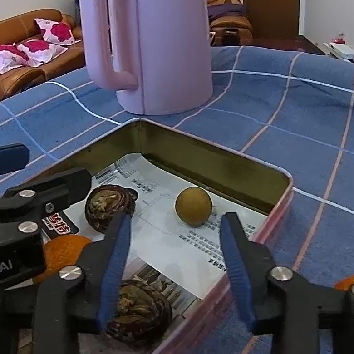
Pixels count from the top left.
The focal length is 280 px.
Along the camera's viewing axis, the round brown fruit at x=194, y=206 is 18.7 centimetres out.
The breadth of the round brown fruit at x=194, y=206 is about 2.7 centimetres.
